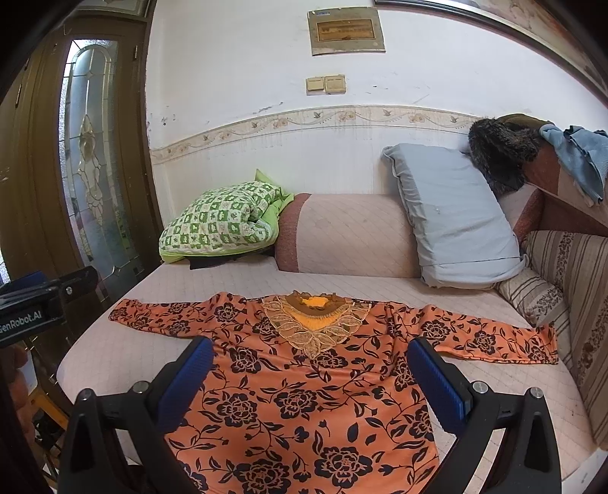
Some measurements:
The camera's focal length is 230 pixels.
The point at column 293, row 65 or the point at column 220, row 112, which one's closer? The point at column 293, row 65
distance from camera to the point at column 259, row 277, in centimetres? 76.3 cm
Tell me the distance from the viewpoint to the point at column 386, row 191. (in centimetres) 92.9 cm
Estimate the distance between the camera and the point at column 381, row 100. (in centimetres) 75.7 cm
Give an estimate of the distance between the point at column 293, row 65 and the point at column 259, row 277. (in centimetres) 94.3 cm
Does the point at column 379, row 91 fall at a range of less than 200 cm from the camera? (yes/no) Yes
